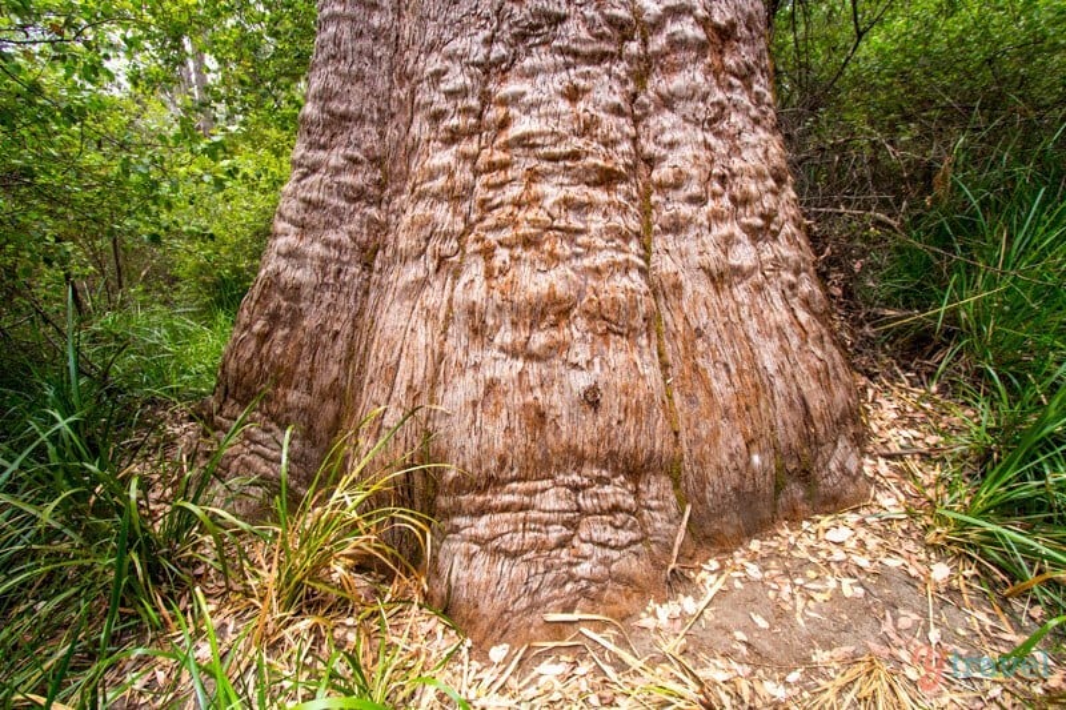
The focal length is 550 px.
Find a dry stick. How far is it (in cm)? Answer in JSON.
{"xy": [918, 452], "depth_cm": 231.5}
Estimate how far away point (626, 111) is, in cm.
201.6
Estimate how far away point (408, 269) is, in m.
2.072
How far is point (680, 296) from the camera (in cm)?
200.9
